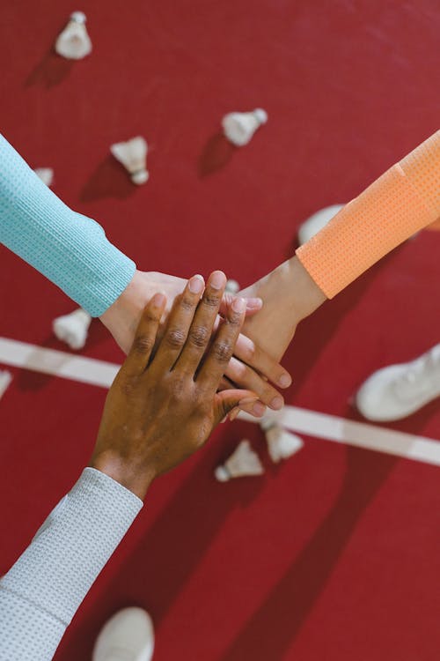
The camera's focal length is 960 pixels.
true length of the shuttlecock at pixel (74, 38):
0.08 m
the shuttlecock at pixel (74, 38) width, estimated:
0.05 m
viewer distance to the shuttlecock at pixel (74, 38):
1.62 m
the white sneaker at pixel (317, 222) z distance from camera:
1.59 m
